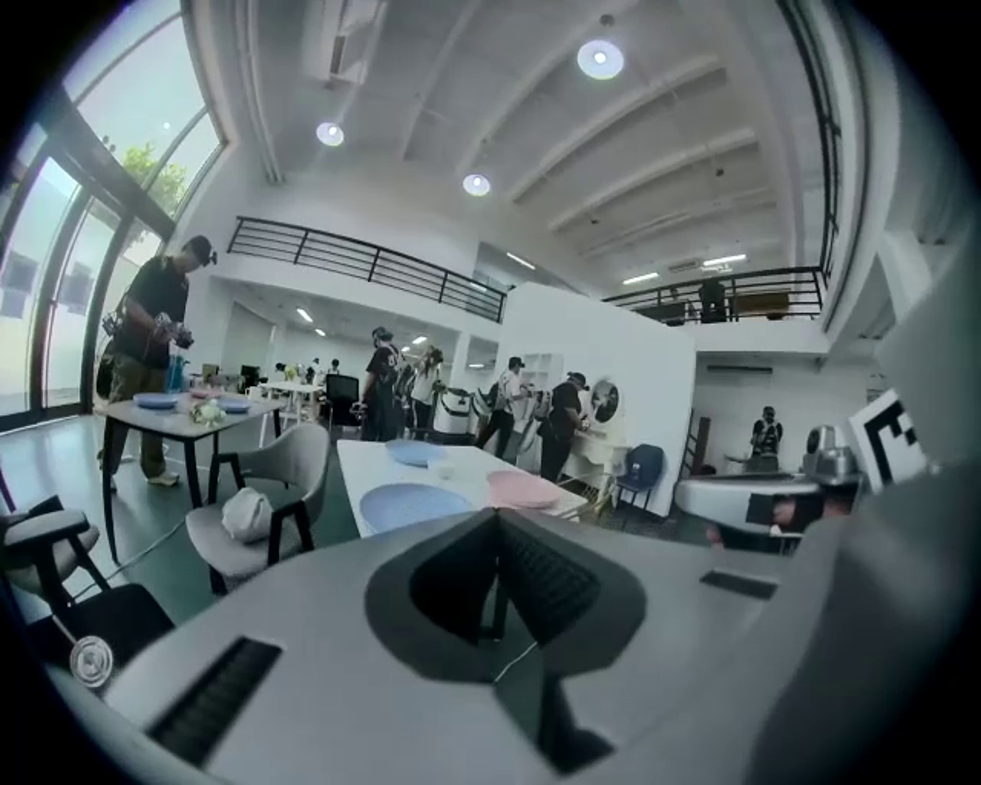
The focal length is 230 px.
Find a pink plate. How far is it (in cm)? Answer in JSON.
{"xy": [537, 489], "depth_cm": 73.0}
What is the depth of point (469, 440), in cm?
434.8
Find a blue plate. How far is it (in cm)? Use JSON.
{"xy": [406, 448], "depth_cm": 92.0}
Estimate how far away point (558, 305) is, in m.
3.76
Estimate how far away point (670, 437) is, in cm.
208.6
